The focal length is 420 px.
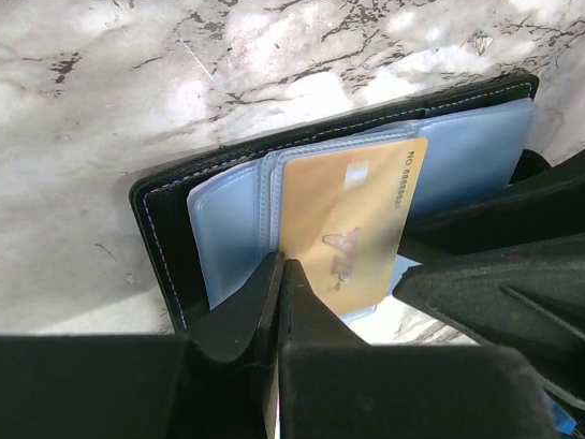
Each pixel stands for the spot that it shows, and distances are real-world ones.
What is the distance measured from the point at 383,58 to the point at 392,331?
0.558ft

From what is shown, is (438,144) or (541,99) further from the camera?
(541,99)

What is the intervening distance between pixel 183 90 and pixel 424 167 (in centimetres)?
9.3

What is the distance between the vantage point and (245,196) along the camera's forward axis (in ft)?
0.421

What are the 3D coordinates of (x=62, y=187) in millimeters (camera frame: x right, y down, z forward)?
(-59, -8, 107)

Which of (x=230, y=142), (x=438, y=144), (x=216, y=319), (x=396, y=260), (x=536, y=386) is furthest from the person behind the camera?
(x=396, y=260)

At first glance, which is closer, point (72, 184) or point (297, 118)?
point (72, 184)

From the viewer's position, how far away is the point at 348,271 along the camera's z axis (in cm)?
17.0

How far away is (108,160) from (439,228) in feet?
0.411

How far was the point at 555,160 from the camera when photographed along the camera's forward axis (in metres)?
0.222

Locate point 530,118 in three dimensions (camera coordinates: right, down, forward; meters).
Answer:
(0.096, -0.041, 0.166)

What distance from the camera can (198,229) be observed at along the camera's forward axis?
0.126 meters

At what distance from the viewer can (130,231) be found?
0.407 ft

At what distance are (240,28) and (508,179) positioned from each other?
139mm

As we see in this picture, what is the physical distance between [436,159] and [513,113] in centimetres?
3.7

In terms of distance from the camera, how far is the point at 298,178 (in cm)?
13.3

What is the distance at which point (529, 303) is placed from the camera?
0.143 metres

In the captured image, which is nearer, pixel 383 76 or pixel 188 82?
pixel 188 82

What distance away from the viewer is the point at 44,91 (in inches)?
3.65

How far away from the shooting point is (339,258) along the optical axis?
16.4cm

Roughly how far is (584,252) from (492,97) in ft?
0.213

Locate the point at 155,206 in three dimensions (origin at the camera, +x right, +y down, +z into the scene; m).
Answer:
(-0.039, -0.004, 0.118)

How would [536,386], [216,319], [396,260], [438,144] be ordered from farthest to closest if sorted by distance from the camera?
[396,260], [438,144], [216,319], [536,386]
